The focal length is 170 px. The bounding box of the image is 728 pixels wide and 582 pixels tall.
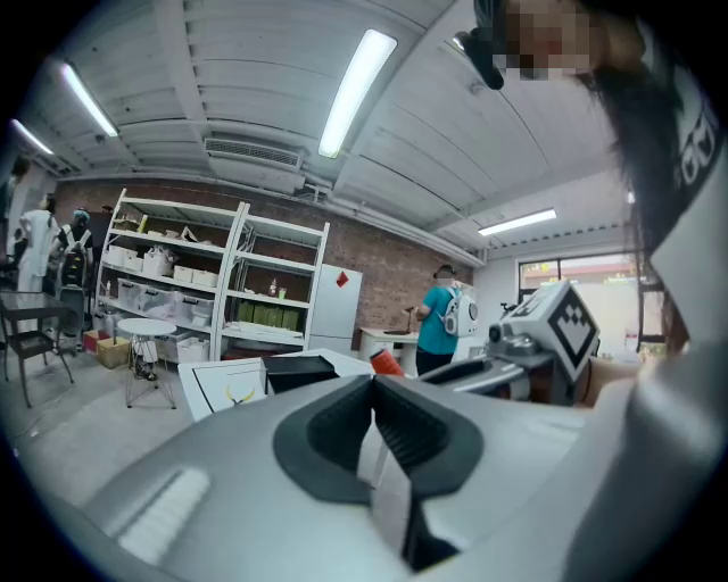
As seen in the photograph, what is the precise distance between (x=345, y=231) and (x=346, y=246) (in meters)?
0.251

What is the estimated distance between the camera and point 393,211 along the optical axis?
300.2 centimetres

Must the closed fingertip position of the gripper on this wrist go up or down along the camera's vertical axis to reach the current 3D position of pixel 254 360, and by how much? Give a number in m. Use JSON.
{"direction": "down", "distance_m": 0.255}

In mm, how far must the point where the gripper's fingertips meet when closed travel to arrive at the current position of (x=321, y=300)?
1899

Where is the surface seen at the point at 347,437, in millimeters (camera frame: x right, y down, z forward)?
(-10, 72, 69)

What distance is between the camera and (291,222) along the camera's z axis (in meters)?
2.365

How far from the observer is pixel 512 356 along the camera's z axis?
13.7 cm

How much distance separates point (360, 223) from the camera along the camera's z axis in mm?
2825

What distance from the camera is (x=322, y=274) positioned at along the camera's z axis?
76.39 inches

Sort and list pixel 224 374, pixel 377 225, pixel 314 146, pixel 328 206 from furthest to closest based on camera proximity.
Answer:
pixel 377 225
pixel 328 206
pixel 314 146
pixel 224 374

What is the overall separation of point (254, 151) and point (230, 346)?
2.478 metres

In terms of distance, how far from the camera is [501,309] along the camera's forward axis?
11.560ft

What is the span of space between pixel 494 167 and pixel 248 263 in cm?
338.3

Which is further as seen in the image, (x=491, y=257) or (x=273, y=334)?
(x=491, y=257)

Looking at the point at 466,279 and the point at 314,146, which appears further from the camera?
the point at 466,279

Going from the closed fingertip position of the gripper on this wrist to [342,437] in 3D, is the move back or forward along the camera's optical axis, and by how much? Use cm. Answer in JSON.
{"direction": "back", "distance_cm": 4.3}

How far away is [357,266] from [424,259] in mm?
1504

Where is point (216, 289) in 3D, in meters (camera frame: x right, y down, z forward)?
(-1.555, -0.015, 1.441)

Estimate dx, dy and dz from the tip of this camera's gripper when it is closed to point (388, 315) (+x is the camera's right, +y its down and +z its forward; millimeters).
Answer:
(373, 394, 2953)

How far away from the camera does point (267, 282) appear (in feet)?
7.212

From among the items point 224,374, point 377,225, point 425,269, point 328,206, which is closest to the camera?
point 224,374

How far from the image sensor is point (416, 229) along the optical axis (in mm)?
2807

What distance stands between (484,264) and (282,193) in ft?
14.553

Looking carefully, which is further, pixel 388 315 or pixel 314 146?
pixel 388 315

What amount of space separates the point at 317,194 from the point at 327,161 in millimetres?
504

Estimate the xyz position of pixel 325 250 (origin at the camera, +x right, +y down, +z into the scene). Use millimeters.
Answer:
(-643, -624, 2583)

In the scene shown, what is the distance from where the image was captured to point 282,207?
2.305 metres
